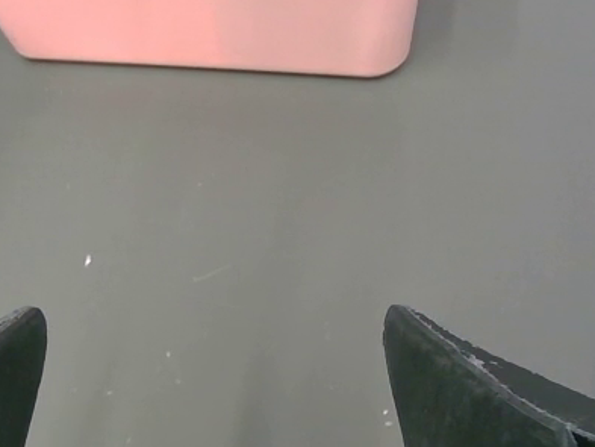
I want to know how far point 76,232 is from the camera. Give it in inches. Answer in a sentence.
Relative to the camera, point 76,232 sits at a depth of 13.4 in.
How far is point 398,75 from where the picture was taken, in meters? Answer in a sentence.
The distance between the lens and point 398,75 is 0.385 m.
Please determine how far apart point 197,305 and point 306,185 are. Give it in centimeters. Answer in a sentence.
The 3D distance between point 197,305 and point 306,185 comes to 9.4 cm.
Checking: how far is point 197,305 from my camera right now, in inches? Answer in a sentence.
The distance from the camera to point 197,305 is 12.2 in.
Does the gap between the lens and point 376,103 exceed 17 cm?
yes
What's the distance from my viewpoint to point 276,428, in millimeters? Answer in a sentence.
Point 276,428 lies at roughly 273 mm from the camera.
